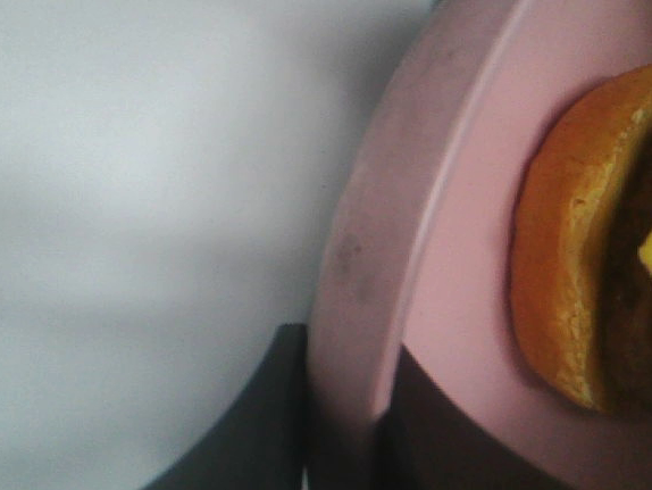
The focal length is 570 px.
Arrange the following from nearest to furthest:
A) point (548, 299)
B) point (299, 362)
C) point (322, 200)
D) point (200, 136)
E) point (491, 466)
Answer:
point (491, 466), point (299, 362), point (548, 299), point (200, 136), point (322, 200)

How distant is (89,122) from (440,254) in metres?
0.096

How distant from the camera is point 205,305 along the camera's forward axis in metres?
0.184

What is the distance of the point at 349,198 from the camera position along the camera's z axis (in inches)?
3.65

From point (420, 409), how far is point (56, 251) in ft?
0.362

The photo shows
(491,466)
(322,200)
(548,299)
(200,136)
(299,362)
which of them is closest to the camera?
(491,466)

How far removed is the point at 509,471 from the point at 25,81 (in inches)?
5.22

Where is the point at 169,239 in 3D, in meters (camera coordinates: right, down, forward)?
(-0.047, -0.002, 0.171)

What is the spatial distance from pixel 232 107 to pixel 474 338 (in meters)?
0.097

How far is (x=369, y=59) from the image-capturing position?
0.200m

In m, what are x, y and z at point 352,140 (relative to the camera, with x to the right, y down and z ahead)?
(0.010, -0.038, 0.207)

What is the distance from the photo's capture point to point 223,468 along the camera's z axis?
6.6cm

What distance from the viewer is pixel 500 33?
80 mm

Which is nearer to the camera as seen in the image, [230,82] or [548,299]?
[548,299]

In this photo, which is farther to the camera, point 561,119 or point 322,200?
point 322,200

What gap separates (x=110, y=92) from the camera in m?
0.149

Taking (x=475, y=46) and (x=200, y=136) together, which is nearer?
(x=475, y=46)

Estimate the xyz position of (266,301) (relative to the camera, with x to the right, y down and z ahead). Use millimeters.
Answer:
(-21, 20, 201)

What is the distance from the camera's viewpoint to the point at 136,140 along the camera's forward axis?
0.157m

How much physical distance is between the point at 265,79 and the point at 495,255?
0.088 metres

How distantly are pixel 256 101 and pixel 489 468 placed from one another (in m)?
0.135

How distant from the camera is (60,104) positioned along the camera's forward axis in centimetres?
14.2

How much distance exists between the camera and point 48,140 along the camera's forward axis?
0.143m
